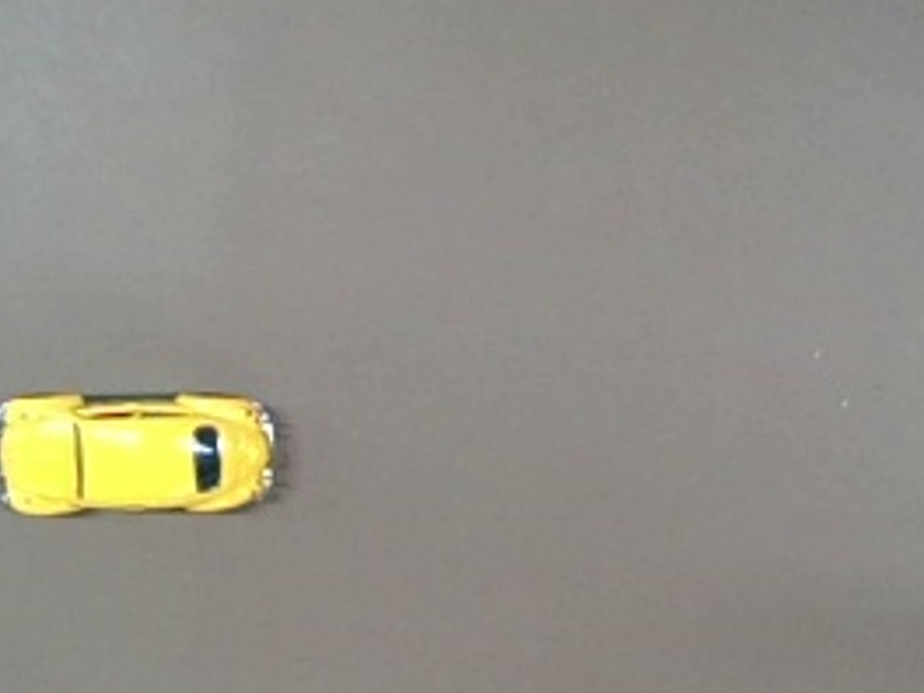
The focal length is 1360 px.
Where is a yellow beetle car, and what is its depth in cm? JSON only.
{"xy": [71, 453], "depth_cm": 52.2}
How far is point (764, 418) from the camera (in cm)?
55.9
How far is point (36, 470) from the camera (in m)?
0.525
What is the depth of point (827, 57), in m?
0.548
